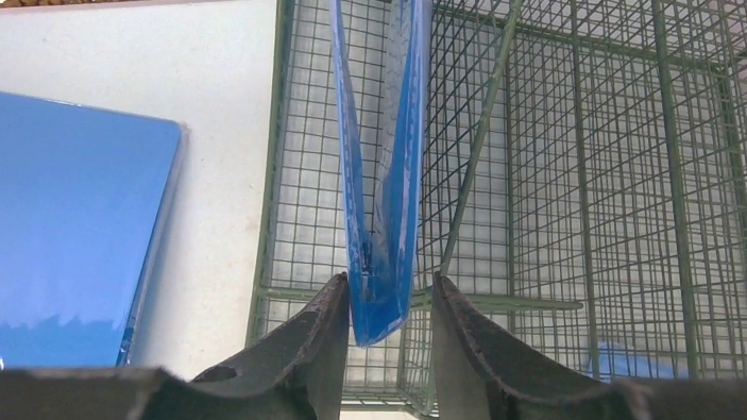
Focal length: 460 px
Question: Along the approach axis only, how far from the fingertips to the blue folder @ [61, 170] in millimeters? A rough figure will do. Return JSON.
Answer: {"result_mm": 123}

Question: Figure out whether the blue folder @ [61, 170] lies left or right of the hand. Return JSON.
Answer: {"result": "left"}

